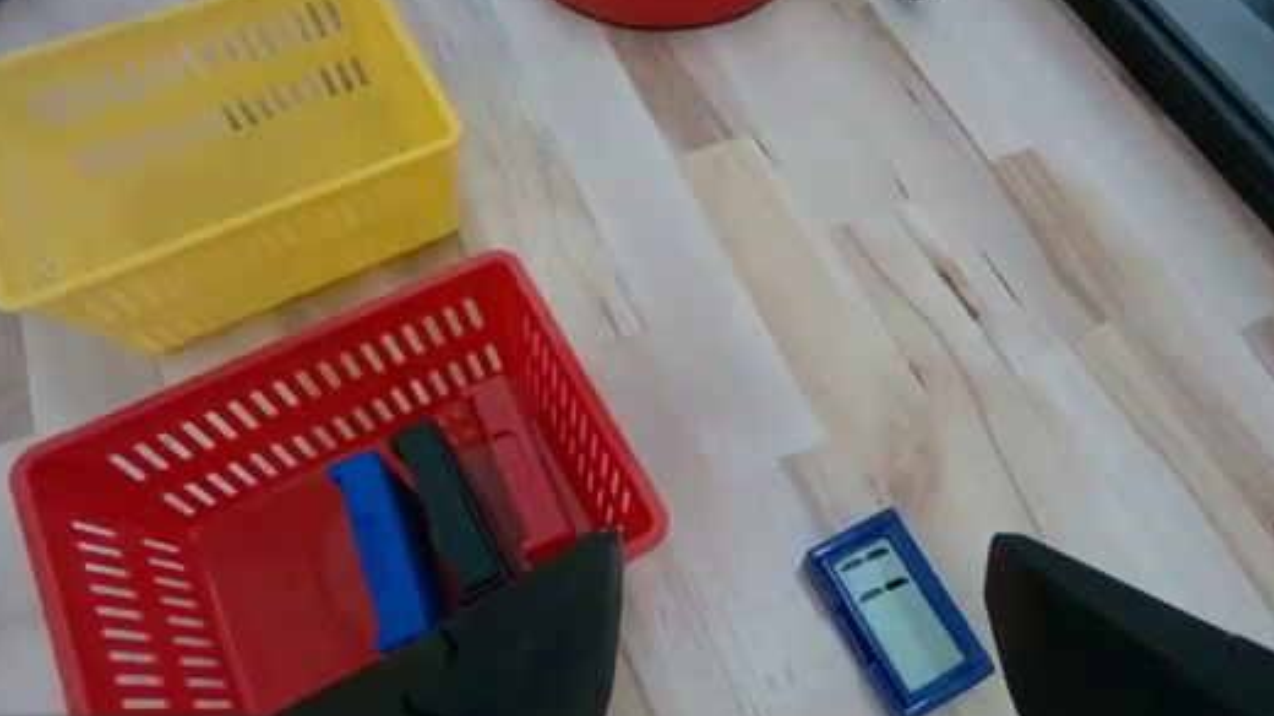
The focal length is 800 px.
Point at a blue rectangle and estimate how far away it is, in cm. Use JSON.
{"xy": [900, 616], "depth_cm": 26.0}
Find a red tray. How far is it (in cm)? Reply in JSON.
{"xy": [121, 462], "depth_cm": 23.7}
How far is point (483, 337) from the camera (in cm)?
27.7
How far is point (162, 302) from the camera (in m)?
0.27
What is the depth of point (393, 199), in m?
0.29
